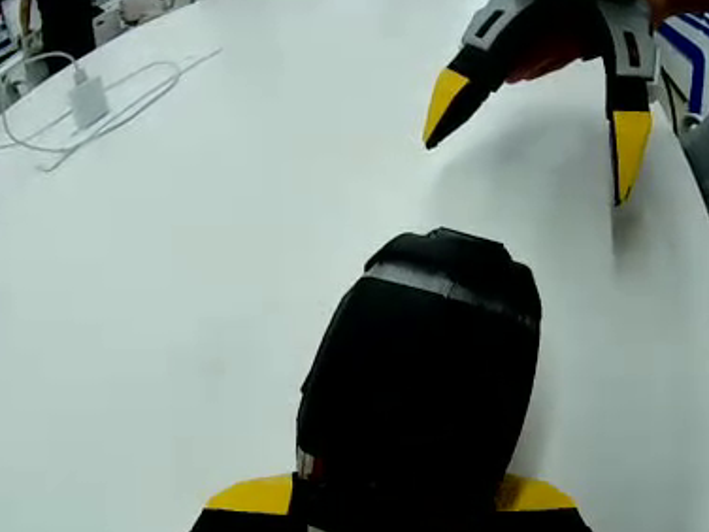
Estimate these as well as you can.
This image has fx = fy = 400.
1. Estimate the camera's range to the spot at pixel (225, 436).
The depth is 14.4 cm.
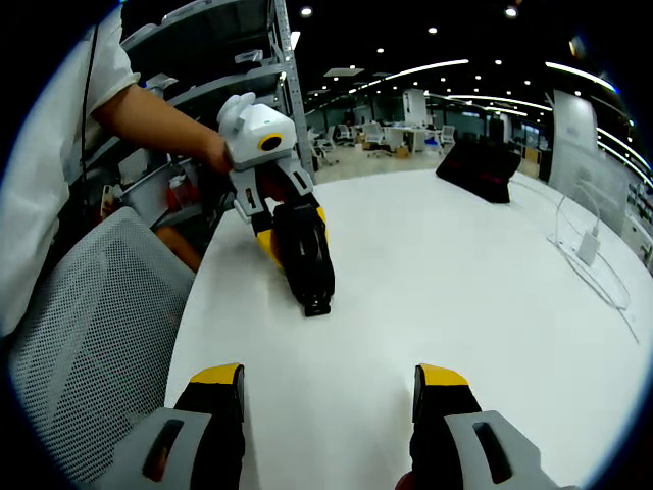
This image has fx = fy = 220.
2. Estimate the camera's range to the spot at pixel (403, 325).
The depth is 17.1 cm.
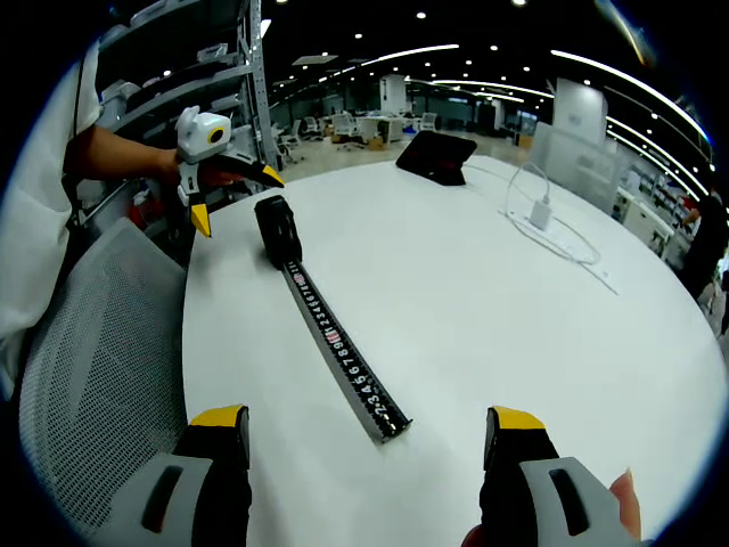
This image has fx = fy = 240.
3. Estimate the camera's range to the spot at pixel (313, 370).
The depth is 19.6 cm.
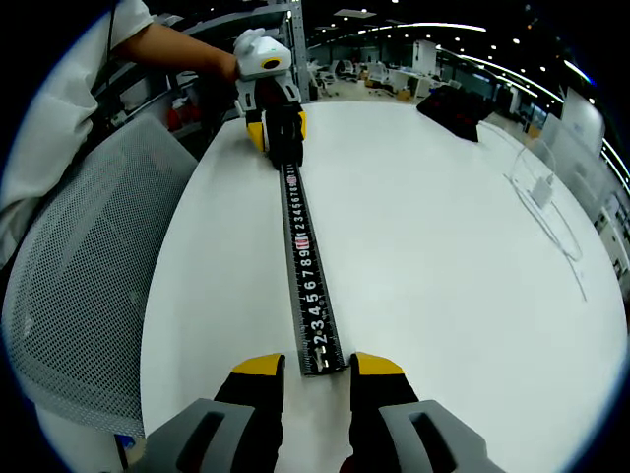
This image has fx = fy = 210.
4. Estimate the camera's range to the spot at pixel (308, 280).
The depth is 14.5 cm.
